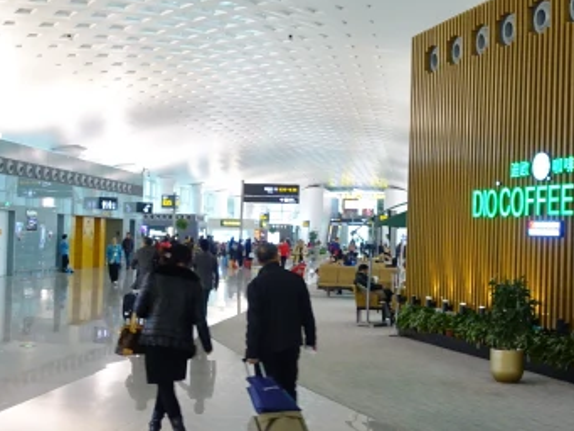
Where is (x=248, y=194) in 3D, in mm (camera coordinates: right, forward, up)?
(-2276, 50435, 1251)

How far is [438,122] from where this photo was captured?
14.7 metres

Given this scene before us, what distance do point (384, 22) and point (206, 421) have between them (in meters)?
17.9

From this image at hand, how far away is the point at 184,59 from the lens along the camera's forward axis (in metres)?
28.6

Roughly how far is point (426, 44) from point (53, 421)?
34.8ft

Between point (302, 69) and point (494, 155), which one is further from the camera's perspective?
point (302, 69)

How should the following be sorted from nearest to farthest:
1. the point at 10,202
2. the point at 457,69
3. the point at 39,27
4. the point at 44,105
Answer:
the point at 457,69
the point at 39,27
the point at 10,202
the point at 44,105

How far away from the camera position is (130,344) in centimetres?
686

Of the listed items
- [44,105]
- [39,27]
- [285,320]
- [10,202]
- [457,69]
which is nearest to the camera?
[285,320]

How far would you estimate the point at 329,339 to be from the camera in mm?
14071

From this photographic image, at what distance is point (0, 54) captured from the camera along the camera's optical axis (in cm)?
2737

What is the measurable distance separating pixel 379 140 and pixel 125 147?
14.5 meters

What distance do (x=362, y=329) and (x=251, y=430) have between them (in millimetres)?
10374

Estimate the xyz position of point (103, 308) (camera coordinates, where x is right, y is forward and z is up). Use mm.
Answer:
(-3859, 18025, -1967)

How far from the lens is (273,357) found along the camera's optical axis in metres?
6.41

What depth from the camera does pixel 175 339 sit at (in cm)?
605

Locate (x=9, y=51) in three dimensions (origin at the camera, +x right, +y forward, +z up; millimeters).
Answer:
(-8764, 27013, 5189)

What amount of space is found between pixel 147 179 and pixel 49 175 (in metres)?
16.8

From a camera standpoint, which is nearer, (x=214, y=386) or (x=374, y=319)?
(x=214, y=386)

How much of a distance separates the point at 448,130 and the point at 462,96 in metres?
0.68

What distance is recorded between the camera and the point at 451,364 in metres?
11.4

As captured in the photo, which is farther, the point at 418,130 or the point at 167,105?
the point at 167,105

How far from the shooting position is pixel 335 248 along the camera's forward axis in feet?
155
